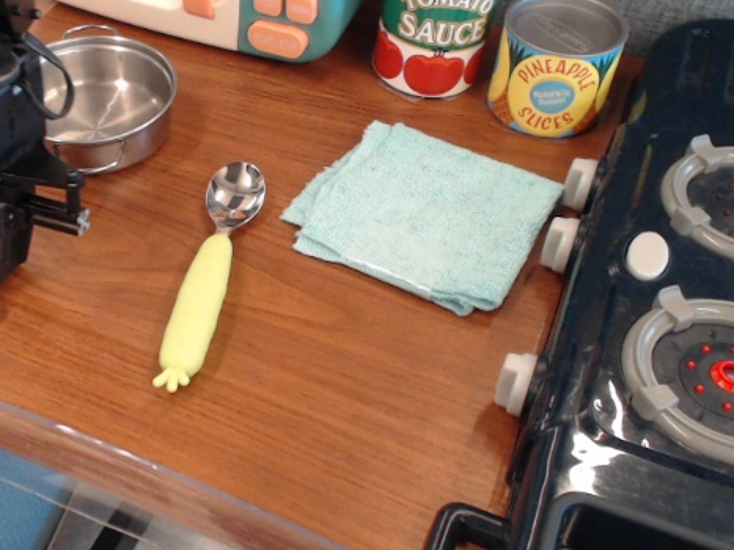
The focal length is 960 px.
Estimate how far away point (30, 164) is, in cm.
43.7
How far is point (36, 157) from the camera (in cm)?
44.1
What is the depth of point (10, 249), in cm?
45.1
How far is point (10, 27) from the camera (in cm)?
40.0
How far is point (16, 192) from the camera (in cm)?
44.0
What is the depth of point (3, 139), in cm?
42.9
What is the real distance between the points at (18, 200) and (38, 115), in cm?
4.3
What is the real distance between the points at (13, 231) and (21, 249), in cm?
3.1
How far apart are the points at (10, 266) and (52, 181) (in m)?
0.057
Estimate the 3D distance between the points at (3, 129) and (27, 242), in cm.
7.0
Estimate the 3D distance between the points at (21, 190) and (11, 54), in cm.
6.2
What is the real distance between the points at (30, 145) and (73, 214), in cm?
4.2
